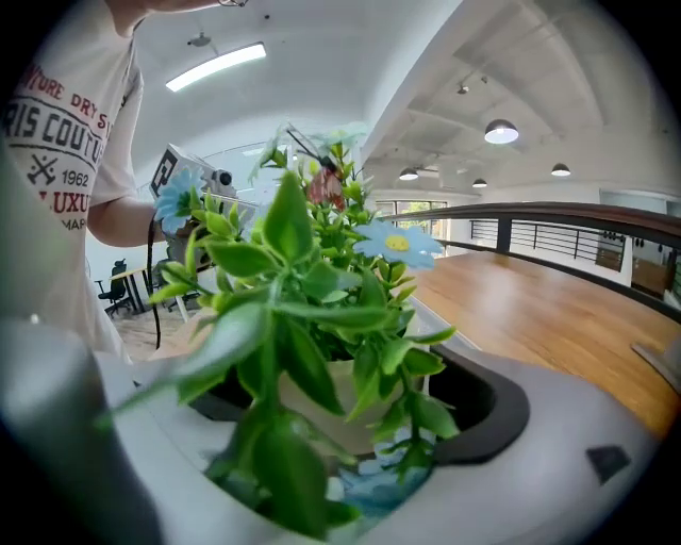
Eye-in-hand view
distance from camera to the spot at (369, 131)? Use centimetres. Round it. 176 cm.
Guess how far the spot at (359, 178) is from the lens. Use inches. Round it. 91 in.
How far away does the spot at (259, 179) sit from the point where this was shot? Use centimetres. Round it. 221 cm.
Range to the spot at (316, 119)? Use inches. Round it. 80 in.
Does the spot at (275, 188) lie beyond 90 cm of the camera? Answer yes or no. Yes.
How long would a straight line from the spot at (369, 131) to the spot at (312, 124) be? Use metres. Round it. 1.01 m.
